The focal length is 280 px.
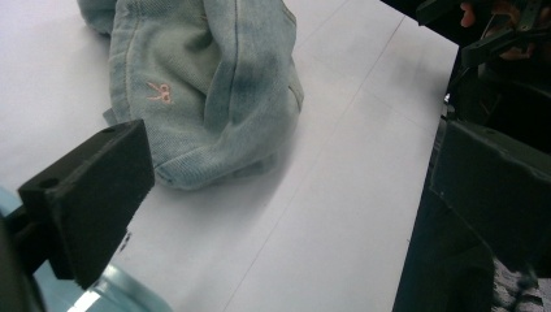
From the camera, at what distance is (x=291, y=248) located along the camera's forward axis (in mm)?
216

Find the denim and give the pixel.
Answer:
(208, 83)

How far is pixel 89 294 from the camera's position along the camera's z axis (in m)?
0.16

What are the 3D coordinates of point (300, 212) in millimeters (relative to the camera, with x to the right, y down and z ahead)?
(21, 47, 235)

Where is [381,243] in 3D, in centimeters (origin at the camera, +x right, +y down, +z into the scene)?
(9.1, 7.5, 24.2)

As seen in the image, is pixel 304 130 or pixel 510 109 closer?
pixel 304 130

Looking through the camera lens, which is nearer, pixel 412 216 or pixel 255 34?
pixel 255 34

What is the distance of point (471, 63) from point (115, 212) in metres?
0.33

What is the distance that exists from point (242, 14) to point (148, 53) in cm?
7.9

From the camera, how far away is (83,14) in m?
0.23

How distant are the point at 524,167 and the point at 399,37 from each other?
454 mm

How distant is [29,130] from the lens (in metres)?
0.20

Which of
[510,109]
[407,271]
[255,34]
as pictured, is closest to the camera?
[255,34]

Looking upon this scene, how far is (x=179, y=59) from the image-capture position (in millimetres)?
193

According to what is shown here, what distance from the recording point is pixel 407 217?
0.27m

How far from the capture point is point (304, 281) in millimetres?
206

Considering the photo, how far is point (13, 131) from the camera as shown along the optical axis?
0.659ft

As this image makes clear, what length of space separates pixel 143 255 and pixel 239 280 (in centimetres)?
6.6
